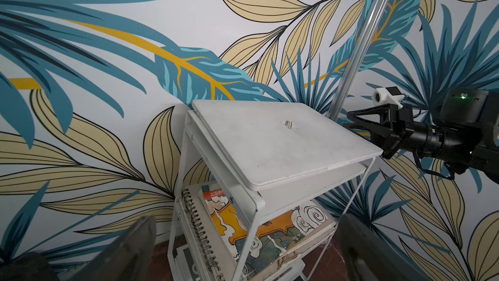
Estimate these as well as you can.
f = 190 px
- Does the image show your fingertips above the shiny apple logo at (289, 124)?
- No.
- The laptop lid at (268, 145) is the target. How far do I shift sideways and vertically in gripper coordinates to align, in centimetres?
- The in-plane displacement from the gripper axis to the laptop lid at (268, 145) amounts to 3.3 centimetres to the right and 7.0 centimetres down.
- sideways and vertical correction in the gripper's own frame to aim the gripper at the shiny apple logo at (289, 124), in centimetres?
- In the gripper frame, pointing the fingers straight at the shiny apple logo at (289, 124) calls for a shift of 8.2 centimetres to the right and 8.7 centimetres down.
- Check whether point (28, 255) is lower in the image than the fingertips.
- Yes.
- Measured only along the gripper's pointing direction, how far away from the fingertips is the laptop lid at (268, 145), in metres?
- It's 0.159 metres.
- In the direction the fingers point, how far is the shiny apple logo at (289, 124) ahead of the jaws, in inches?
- 9.6 inches.
